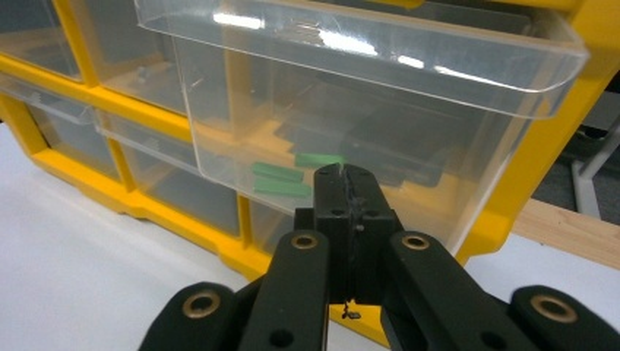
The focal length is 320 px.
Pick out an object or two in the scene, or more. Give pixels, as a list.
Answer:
- clear plastic drawer (344, 119)

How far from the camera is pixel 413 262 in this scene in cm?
6.7

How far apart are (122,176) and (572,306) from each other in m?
0.29

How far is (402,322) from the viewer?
0.07 metres

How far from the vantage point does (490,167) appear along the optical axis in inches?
4.14

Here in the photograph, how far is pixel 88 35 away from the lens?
0.19m

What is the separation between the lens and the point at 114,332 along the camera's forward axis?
206 millimetres

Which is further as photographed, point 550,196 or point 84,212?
point 550,196

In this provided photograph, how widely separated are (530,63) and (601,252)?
36.6 cm

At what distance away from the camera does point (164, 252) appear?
0.840 ft

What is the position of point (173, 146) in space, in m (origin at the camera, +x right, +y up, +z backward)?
(-0.084, 0.018, -0.196)

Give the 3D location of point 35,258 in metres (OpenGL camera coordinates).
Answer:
(-0.211, -0.064, -0.244)

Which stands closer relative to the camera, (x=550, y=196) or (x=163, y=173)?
(x=163, y=173)

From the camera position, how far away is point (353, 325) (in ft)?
0.68

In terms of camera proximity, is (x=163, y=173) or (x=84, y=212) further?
(x=84, y=212)

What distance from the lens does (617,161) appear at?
142.7cm

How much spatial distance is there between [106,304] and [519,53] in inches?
10.50

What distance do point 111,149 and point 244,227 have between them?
4.94 inches
